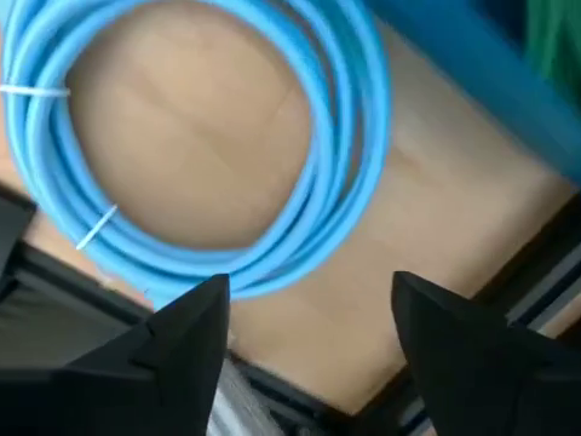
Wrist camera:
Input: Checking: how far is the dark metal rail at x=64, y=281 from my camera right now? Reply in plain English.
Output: 17.6 centimetres.
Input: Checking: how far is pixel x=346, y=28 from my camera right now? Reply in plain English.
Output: 13.3 centimetres.
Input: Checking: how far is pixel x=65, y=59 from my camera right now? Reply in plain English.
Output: 12.5 centimetres.
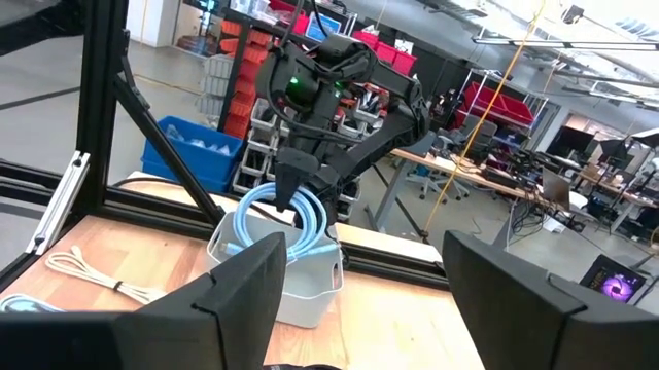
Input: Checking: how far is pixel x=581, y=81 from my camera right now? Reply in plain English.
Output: 462.3 centimetres.
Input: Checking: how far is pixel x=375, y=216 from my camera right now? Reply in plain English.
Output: 284.2 centimetres.
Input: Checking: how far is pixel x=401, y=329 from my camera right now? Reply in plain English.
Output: 54.9 centimetres.
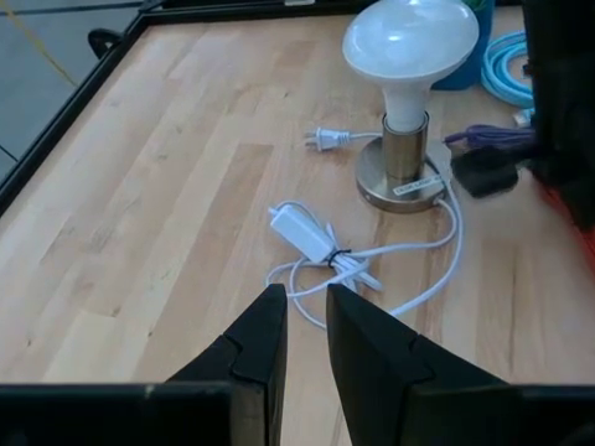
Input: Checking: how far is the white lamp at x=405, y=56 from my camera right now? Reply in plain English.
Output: 28.7 centimetres.
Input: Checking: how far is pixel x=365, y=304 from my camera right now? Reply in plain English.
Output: 9.3 centimetres.
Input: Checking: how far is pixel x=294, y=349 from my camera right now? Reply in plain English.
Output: 34.7 centimetres.
